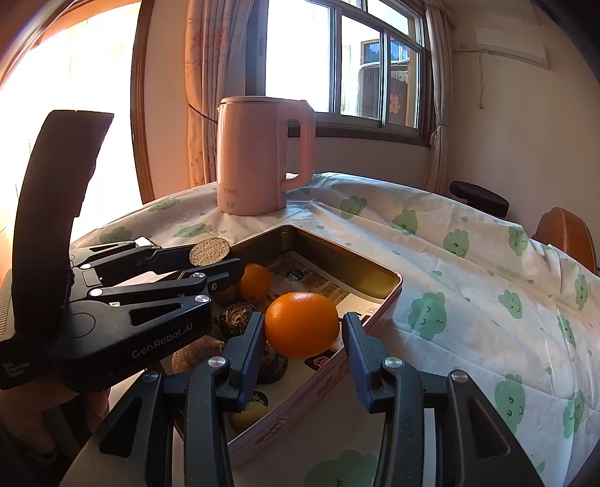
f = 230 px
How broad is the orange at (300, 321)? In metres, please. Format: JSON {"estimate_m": 0.037}
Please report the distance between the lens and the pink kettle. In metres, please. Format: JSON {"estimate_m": 0.379}
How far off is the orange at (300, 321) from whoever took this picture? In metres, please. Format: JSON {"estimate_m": 0.104}
